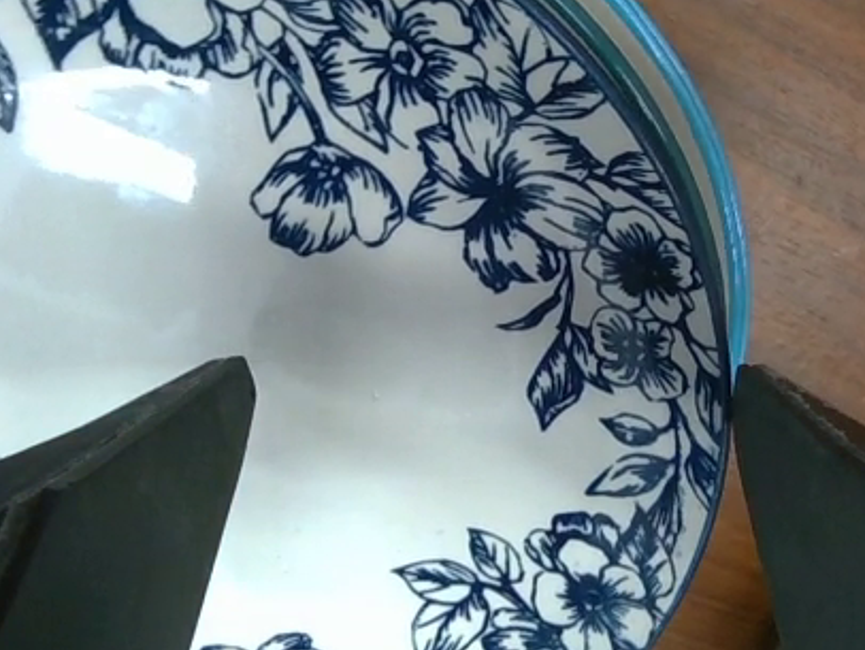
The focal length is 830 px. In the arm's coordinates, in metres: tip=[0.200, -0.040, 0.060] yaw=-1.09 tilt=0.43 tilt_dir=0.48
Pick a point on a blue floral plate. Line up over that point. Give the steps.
Blue floral plate: at (186, 103)
Spot straight below the gripper: (489, 352)
Error right in the picture ≈ -0.049 m
Error up in the picture ≈ 0.048 m
Picture right, in the arm's axes = (cos(yaw), sin(yaw)) = (cos(-1.09), sin(-1.09)) = (0.462, -0.887)
Picture up, in the arm's axes = (-sin(yaw), cos(yaw)) = (0.887, 0.462)
Move = error right × picture right + error up × picture up = -0.049 × (0.462, -0.887) + 0.048 × (0.887, 0.462) = (0.020, 0.066) m
Target = tip + move = (0.200, -0.040) + (0.020, 0.066) = (0.220, 0.026) m
Length of the move = √(0.020² + 0.066²) = 0.069 m
Lined up to begin with (within 0.02 m)? 0.069 ≥ 0.02, so no
